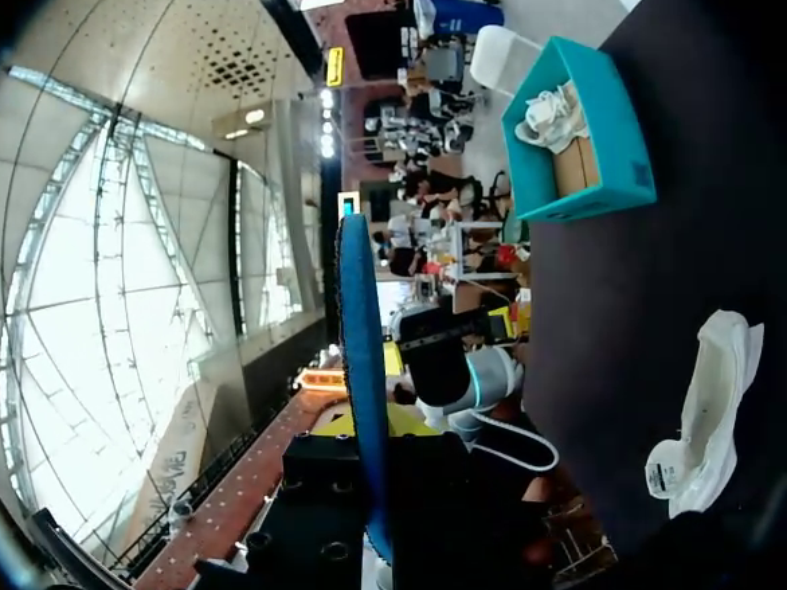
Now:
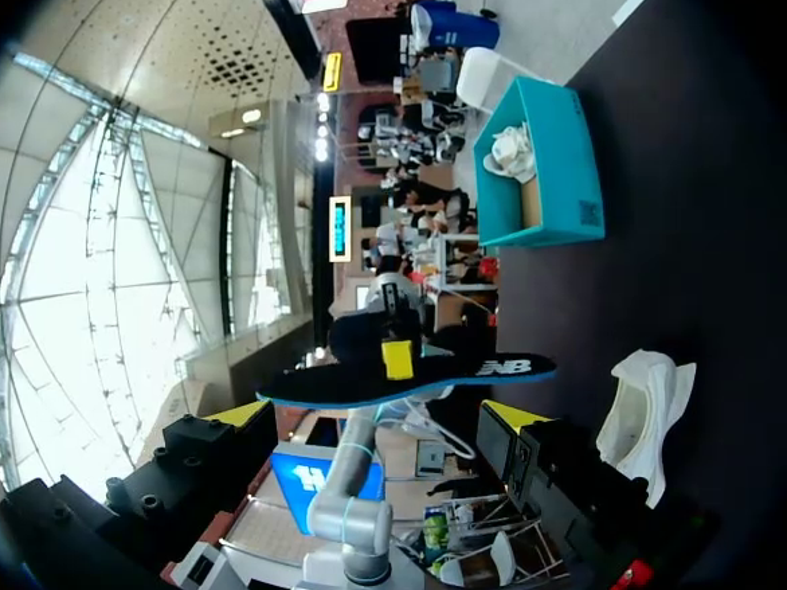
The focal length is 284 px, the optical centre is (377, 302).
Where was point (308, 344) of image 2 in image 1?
[321, 341]
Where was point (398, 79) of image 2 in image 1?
[402, 71]
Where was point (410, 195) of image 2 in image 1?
[422, 184]
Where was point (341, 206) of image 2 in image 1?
[350, 201]
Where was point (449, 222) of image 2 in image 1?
[463, 210]
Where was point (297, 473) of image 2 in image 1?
hidden
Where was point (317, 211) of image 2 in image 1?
[326, 208]
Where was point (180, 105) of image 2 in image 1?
[182, 109]
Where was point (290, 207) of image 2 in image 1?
[298, 205]
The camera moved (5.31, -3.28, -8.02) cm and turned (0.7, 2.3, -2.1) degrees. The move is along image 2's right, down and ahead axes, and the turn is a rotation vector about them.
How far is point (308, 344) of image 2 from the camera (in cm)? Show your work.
Match in image 1: (321, 341)
Lens distortion: small
Corrected for the turn = (321, 341) rotated by (-0.7, -2.3, 2.1) degrees = (307, 343)
Shift in x = 307 - 308 = -1 px, too small to triangulate
Depth by eye ~ 701.8 cm
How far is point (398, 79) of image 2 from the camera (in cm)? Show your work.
Match in image 1: (402, 71)
Lens distortion: too large to triangulate
Depth by eye ~ 401.6 cm
